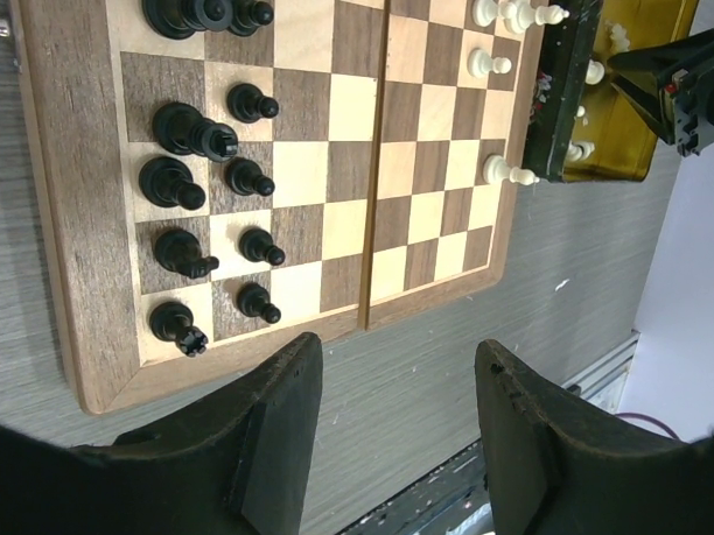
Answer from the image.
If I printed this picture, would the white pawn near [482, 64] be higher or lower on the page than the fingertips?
Higher.
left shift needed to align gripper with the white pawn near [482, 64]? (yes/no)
No.
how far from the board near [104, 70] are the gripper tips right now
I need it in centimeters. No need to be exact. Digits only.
14
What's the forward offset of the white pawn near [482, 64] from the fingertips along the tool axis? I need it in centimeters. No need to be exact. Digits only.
21
